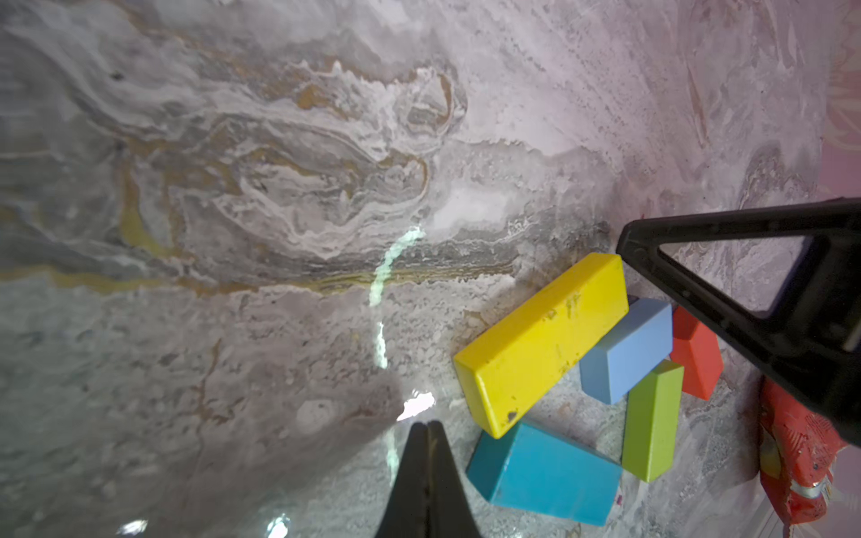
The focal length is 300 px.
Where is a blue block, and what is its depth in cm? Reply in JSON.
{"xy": [533, 471], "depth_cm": 11.9}
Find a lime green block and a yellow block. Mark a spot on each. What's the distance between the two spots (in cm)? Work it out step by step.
Lime green block: pixel (656, 395), depth ≈ 16.9 cm
Yellow block: pixel (515, 361), depth ≈ 10.8 cm
Gap across the image ≈ 10.3 cm
Depth gap = 16.9 - 10.8 = 6.1 cm
Straight-line distance = √(gap across the image² + depth gap²) = √(10.3² + 6.1²) = 12.0 cm
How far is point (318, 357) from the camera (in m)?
0.089
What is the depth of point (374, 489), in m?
0.102
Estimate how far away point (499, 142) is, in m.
0.114
